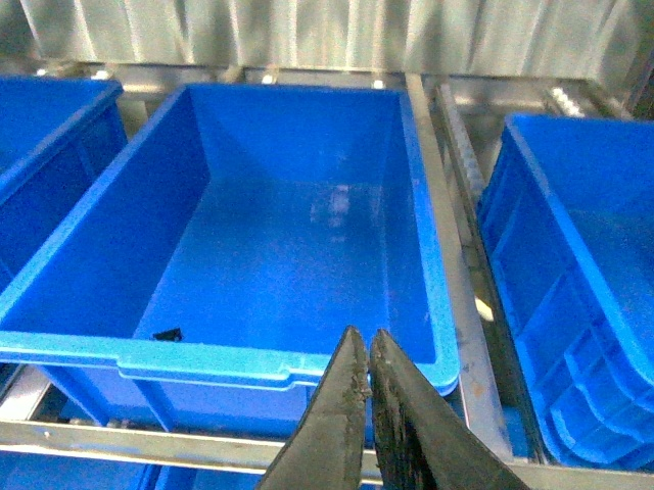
Query: Which object, the spot at 346,176 or the spot at 58,343, has more distance to the camera?
Result: the spot at 346,176
Query: Which object, the spot at 643,274 or the spot at 561,379, has more distance to the camera?
Result: the spot at 643,274
Query: Which object, the spot at 439,420 or the spot at 85,237, has more distance to the camera?
Result: the spot at 85,237
Query: Measure the spot at 85,237 to the spot at 439,420, straight line.
Result: 412 mm
Query: Is the spot at 571,386 at less than 700 mm from the camera? Answer yes or no.
Result: yes
Query: What is the distance between the spot at 346,176 and the spot at 643,274, measured point to point?
Result: 486 mm
Query: What's the length of the vector from the spot at 571,386 to the spot at 561,379?
Result: 19 mm
